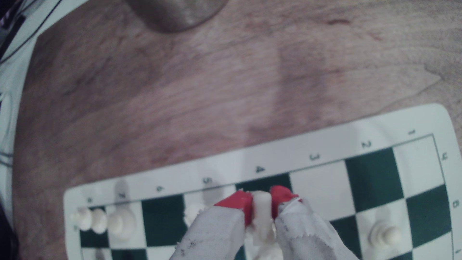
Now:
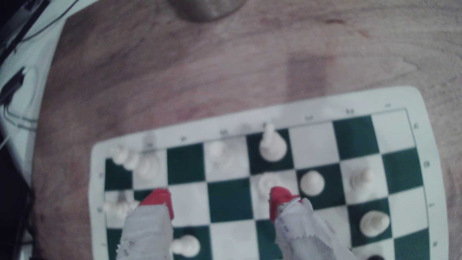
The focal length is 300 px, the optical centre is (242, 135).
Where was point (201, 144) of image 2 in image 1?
[181, 195]
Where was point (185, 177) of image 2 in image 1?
[165, 236]
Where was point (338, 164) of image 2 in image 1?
[353, 216]
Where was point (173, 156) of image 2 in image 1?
[149, 210]
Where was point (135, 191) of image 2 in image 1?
[112, 250]
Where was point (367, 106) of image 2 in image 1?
[387, 135]
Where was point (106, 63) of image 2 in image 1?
[72, 90]
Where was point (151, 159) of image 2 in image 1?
[124, 214]
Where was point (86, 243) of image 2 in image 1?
out of view
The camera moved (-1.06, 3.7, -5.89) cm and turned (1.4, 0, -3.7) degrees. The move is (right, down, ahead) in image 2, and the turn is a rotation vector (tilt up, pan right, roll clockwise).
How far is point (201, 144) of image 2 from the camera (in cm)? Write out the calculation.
In image 1: (181, 195)
Lens distortion: small
Without the rotation = (181, 195) rotated by (-1.4, 0, 3.7) degrees = (177, 199)
Disparity in y = 199 - 144 = 55 px
Pixels from centre = 199 - 135 = 64 px
Depth = (focal length * move down - pixels from centre * move ahead) / disparity = (300 * 3.7 - 64 * (-5.89)) / 55 = (1110 - (-376.96)) / 55 = 1486.96 / 55 = 27.0 cm
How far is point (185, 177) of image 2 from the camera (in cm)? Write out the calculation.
In image 1: (165, 236)
Lens distortion: too large to triangulate
Estimated depth ~ 25.8 cm
